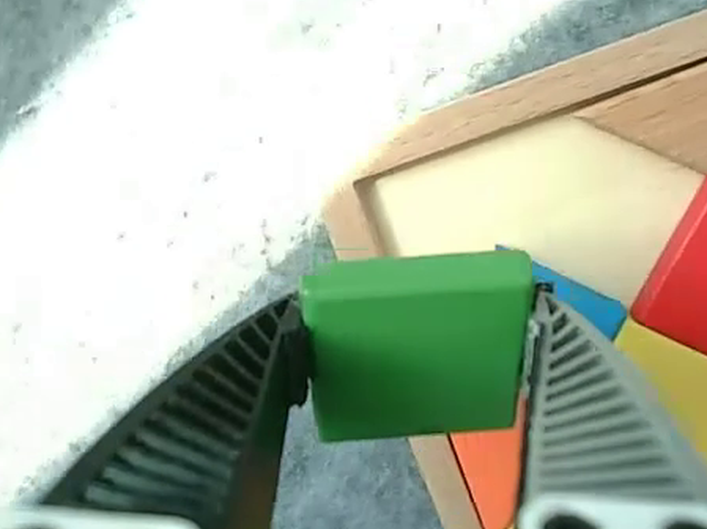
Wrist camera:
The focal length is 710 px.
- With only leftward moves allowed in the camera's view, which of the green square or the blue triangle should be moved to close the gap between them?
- the blue triangle
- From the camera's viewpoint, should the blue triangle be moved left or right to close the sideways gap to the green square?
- left
